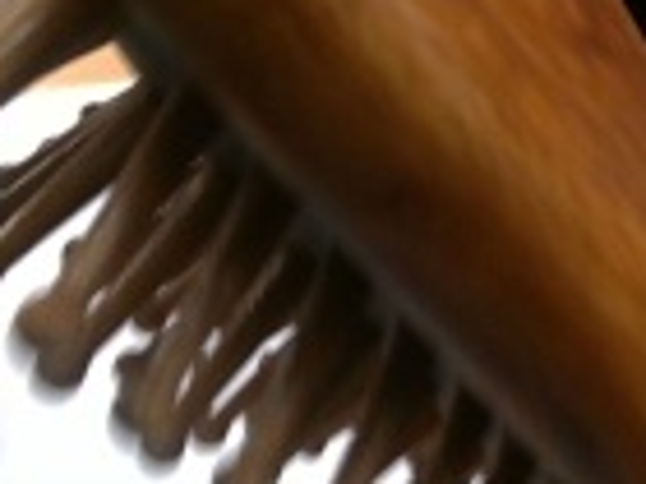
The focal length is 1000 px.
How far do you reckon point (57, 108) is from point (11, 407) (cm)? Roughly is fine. Roughly 25 cm
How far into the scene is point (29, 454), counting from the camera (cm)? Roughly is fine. Roughly 30 cm
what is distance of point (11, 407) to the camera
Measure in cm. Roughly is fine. Roughly 32 cm
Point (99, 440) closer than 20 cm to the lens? No
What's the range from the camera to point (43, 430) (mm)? Roughly 311 mm
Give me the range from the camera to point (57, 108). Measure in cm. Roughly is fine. Roughly 52 cm
